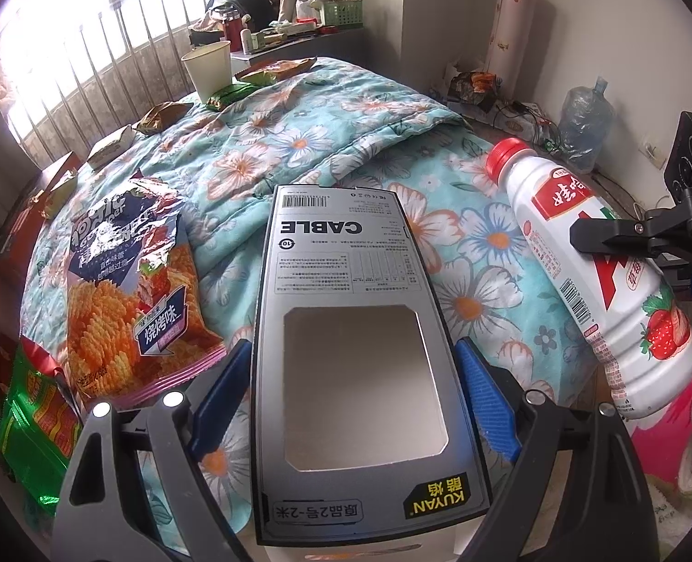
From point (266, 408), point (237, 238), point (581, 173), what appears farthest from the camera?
point (581, 173)

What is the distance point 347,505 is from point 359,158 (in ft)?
0.732

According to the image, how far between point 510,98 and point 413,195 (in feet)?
4.693

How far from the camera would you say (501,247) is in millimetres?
176

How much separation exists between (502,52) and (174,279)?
155.1 centimetres

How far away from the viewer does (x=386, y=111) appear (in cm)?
24.4

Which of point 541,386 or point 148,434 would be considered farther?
point 541,386

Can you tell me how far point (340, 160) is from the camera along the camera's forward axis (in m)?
0.210

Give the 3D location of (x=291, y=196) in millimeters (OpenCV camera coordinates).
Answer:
(-33, -51, 163)

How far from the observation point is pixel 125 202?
0.187 meters

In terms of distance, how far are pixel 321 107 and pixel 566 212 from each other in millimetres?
256

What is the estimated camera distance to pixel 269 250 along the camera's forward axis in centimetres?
13.4

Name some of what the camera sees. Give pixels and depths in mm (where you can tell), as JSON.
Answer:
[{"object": "orange chip bag", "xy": [125, 288], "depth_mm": 152}, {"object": "paper cup", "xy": [209, 70], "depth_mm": 272}, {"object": "grey cable box", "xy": [349, 297]}, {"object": "green snack wrapper", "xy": [33, 417]}]

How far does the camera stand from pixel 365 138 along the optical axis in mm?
220

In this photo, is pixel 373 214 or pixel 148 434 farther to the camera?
pixel 373 214

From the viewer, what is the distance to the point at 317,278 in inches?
5.03

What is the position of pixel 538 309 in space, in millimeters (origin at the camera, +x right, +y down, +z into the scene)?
(121, 20, 148)

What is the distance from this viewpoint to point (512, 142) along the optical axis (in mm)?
156
